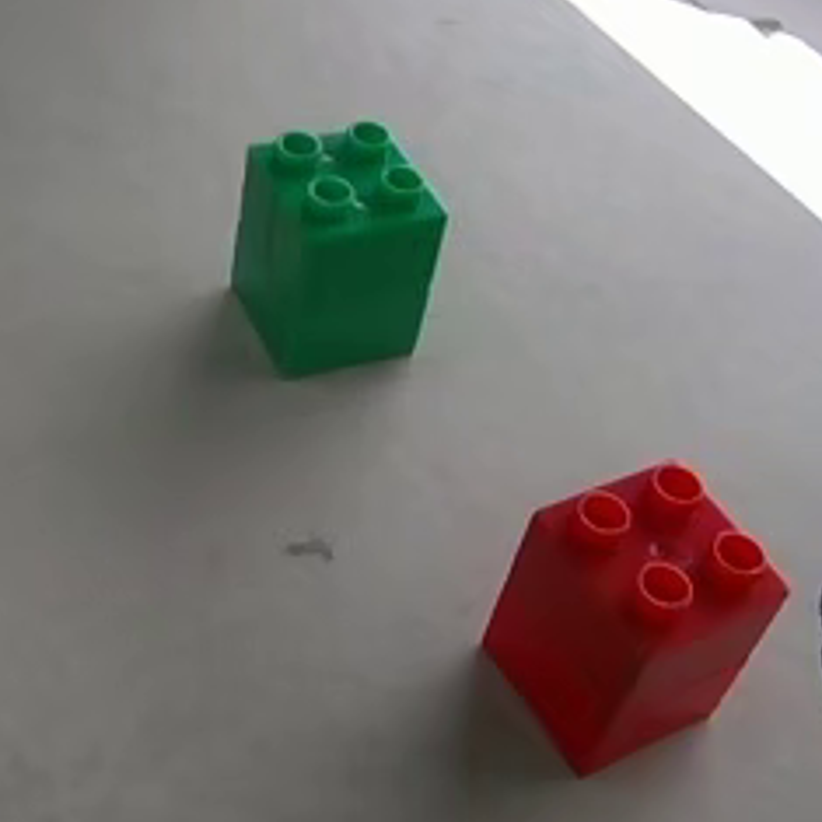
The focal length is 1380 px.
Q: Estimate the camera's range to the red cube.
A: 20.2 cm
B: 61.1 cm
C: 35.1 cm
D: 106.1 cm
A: A
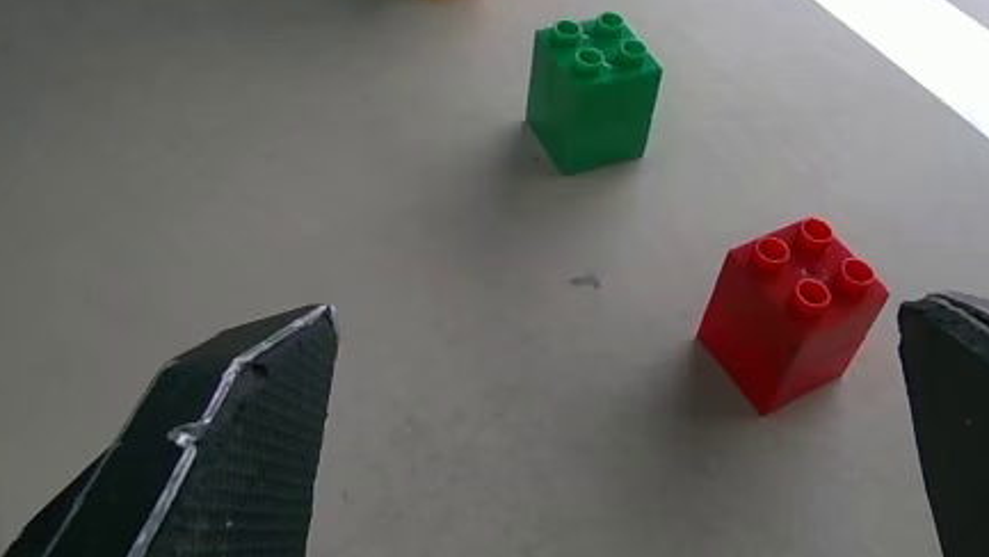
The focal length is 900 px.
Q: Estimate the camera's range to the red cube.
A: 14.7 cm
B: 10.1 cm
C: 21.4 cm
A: C
